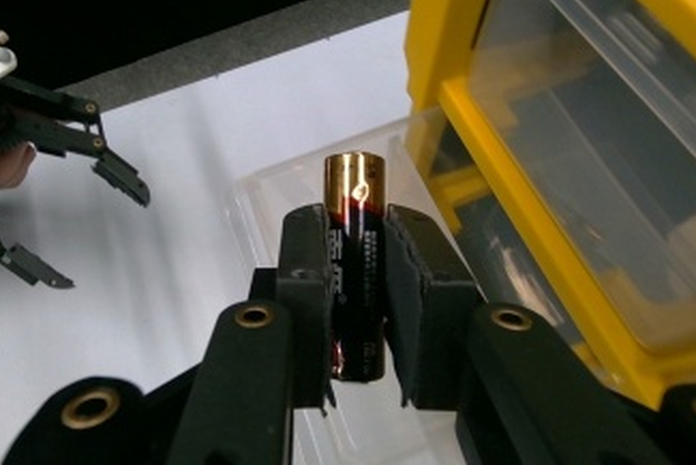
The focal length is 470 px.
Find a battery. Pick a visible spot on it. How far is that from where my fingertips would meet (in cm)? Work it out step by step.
Where the fingertips would meet: pixel (344, 235), depth ≈ 11.2 cm
Battery: pixel (354, 262), depth ≈ 9.7 cm
Forward = object depth − fingertip depth = 9.7 − 11.2 = -1.5 cm
Right of the fingertips ≈ 0.1 cm
Down from the fingertips ≈ 0.5 cm
Straight-line distance = √(forward² + right² + down²) = √((-1.5)² + 0.1² + 0.5²) = 1.6 cm
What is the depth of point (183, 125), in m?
0.46
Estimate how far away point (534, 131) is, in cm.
15.8
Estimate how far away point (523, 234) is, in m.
0.17
